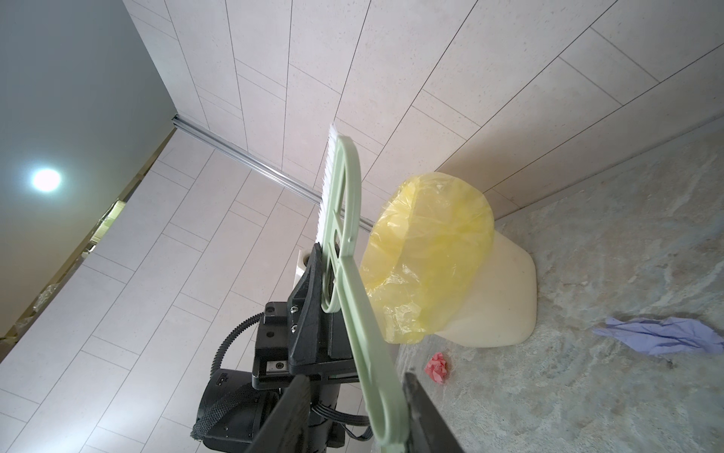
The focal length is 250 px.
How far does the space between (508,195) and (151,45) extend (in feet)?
3.13

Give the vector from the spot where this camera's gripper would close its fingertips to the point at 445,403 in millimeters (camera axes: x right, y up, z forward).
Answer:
(203, -257, 433)

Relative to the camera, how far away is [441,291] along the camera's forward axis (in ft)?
1.13

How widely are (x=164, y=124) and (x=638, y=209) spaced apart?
121.3 cm

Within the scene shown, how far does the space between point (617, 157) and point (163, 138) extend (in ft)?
4.02

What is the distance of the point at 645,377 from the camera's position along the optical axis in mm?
279

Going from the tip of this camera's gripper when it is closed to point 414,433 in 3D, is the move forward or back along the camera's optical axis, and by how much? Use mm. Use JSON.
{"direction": "back", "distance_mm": 21}

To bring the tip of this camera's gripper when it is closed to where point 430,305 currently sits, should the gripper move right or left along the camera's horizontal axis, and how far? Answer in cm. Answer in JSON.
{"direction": "right", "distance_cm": 11.4}

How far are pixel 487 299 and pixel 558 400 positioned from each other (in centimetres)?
14.6

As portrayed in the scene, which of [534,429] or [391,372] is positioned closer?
[391,372]

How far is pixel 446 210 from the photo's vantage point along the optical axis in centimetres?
39.1

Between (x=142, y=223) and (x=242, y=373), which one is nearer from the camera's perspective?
(x=242, y=373)

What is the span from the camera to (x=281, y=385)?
0.702 ft

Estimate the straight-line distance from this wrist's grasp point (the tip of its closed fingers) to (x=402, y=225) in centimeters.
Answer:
36.8

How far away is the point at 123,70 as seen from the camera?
2.163 feet

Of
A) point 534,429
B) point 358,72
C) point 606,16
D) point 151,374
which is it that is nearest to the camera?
point 606,16

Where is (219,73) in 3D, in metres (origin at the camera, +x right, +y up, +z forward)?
(-0.325, 0.403, 0.637)

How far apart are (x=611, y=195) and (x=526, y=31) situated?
0.27 meters

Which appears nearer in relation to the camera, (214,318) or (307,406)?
(307,406)

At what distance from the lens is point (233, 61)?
23.01 inches

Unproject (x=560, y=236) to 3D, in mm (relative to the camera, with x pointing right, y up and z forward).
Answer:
(374, 15, 448)

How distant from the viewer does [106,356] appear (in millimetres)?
691

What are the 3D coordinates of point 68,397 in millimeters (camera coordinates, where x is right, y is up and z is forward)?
(-725, -364, 651)

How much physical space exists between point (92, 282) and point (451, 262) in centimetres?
95.9

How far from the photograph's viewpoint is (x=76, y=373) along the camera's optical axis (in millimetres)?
668

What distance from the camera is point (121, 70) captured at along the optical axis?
2.146 ft

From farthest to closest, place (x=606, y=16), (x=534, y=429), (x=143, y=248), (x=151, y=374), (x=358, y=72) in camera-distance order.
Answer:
(x=143, y=248) > (x=151, y=374) > (x=358, y=72) > (x=534, y=429) > (x=606, y=16)
